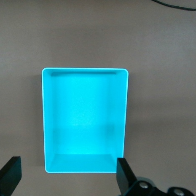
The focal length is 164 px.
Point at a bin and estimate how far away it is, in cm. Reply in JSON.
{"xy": [84, 122], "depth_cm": 56.7}
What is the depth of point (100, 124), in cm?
56.9
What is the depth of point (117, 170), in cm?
14.5
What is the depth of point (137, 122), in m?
0.57
